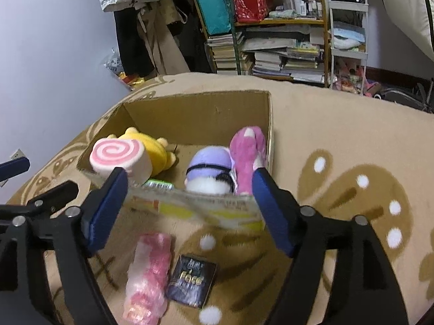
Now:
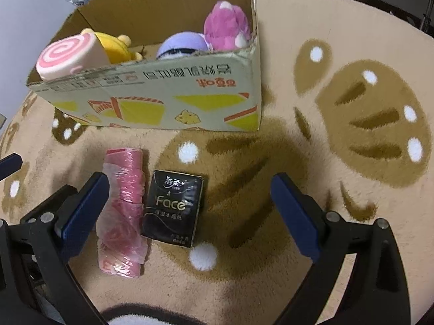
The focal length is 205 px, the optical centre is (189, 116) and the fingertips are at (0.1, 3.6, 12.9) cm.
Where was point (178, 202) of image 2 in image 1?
[196, 278]
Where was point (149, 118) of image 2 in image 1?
[180, 215]
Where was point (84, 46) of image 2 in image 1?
[134, 155]
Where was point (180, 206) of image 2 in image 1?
[198, 281]
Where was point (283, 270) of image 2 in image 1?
out of view
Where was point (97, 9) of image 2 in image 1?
[140, 109]
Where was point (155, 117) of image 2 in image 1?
[186, 216]
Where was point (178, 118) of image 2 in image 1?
[203, 219]
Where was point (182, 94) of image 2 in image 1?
[210, 209]
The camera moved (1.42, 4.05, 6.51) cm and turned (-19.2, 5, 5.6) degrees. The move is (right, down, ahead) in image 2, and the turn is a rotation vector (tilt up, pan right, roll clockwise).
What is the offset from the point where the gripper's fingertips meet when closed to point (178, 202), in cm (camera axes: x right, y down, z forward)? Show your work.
Same point in image 1: (196, 278)
Lens distortion: too large to triangulate
Depth by eye ~ 15.9 cm
Right of the camera ~ -0.9 cm
Down from the camera ~ 7.1 cm
From the fingertips = (right, down, depth) - fingertips = (-0.9, 7.1, 15.9) - (0.1, 3.6, 12.9) = (-1.0, 3.5, 3.0) cm
Between the fingers? no
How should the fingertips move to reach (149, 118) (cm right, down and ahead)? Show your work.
Same point in image 1: (180, 215)
Lens distortion: too large to triangulate
Depth by eye ~ 20.0 cm
Right of the camera = (x - centre x) * depth / focal length = (149 - 189) * 20.0 / 205 = -3.9 cm
Down from the camera = (y - centre y) * depth / focal length = (118 - 116) * 20.0 / 205 = 0.2 cm
From the fingertips = (right, down, depth) - fingertips = (-3.9, 0.2, 20.0) - (0.1, 3.6, 12.9) = (-4.0, -3.4, 7.1) cm
Between the fingers? no
